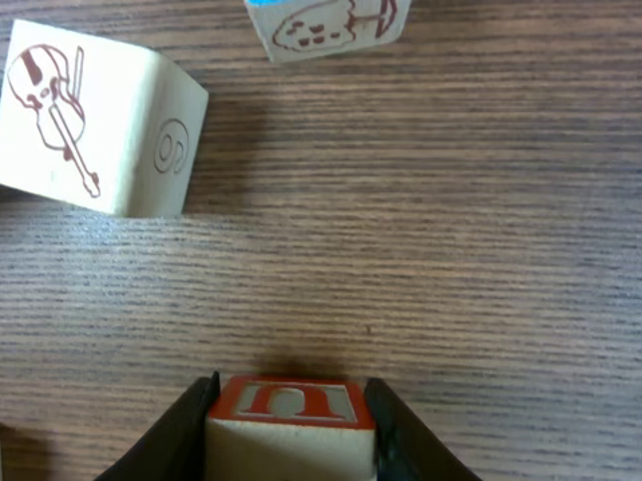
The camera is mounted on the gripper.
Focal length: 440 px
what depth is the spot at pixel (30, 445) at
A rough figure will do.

The camera is 4in from the spot at pixel (30, 445).

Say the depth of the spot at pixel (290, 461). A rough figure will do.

About 3in from the camera.

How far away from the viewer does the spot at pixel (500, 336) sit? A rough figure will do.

The spot at pixel (500, 336) sits about 4in away.

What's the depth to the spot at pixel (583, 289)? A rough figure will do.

Roughly 4in.

